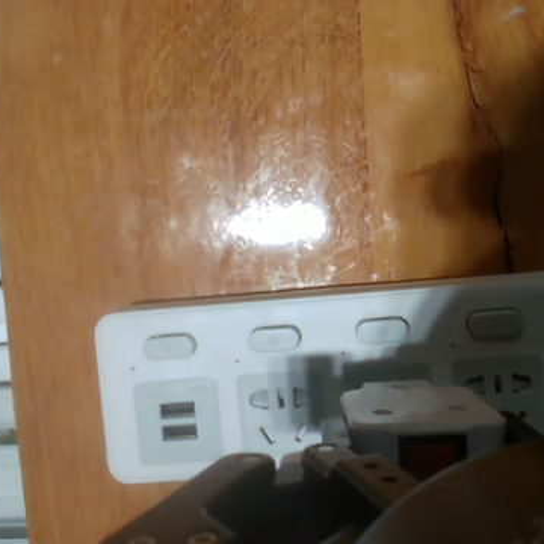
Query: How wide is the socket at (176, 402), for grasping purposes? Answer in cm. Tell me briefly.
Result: That'd be about 3.3 centimeters.
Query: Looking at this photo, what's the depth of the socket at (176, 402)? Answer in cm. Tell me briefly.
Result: It's about 27.4 centimeters away.
